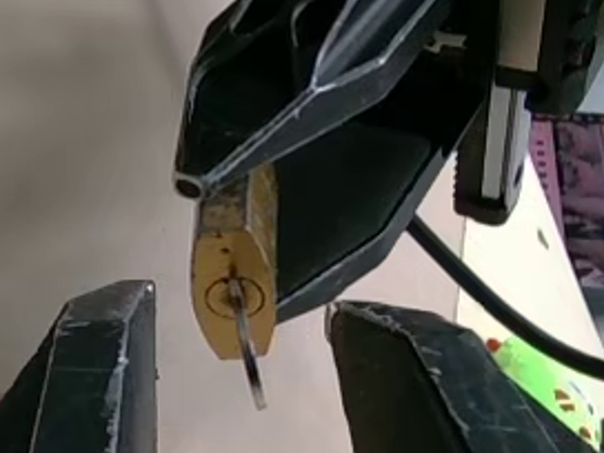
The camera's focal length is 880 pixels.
Question: Please report the distance between the lens and the surface at x=196, y=81.
Answer: 4.4 in from the camera.

Question: What depth would a depth sensor at the camera report for the surface at x=129, y=25?
Answer: The surface at x=129, y=25 sits about 9.4 in away.

Question: Tell me how far into the scene the surface at x=351, y=405 sits, measured from the camera.
Answer: That's 4.3 in.

Question: Order the surface at x=109, y=374 and the surface at x=300, y=269 by distance to the camera: which is closest?
Answer: The surface at x=109, y=374 is the nearer one.

Question: Please estimate how far the surface at x=109, y=374 lies from the surface at x=420, y=176.
Answer: Somewhere around 3.5 in.

